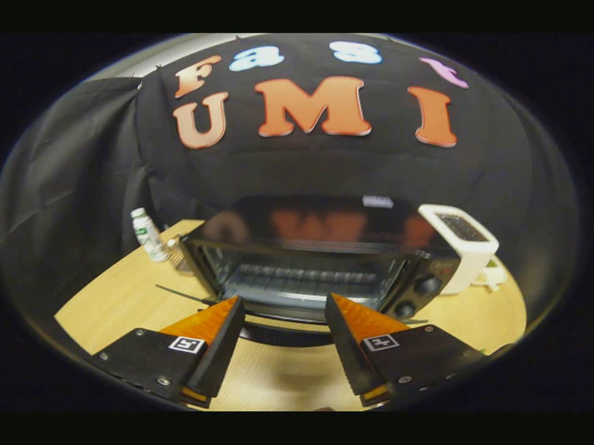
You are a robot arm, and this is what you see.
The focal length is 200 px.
Query: What's the camera's distance to the wooden table located at (x=132, y=303)?
(A) 9.5cm
(B) 18.2cm
(C) 34.8cm
Result: C
Query: The point at (x=175, y=345) is how far from the camera?
(A) 3.1cm
(B) 6.1cm
Result: B
Query: What depth does the camera see the small white bottle located at (x=147, y=234) at?
(A) 198.8cm
(B) 98.2cm
(C) 48.5cm
(D) 24.0cm
Result: C
